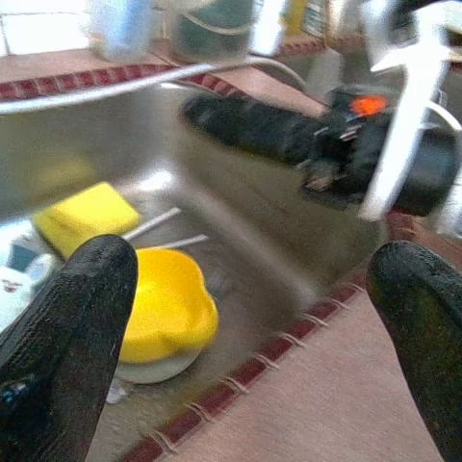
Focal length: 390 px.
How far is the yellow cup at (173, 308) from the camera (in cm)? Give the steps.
Real size ≈ 9.2 cm
Opposite edges: (166, 358), (183, 253)
Size in pixels = √((183 - 166)² + (358 - 253)²) = 106 px
Depth = focal length × real size / size in pixels = 390 × 9.2 / 106 = 33.8 cm
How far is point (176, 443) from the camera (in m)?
0.151
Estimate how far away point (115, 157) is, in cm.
44.0
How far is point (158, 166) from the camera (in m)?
0.482
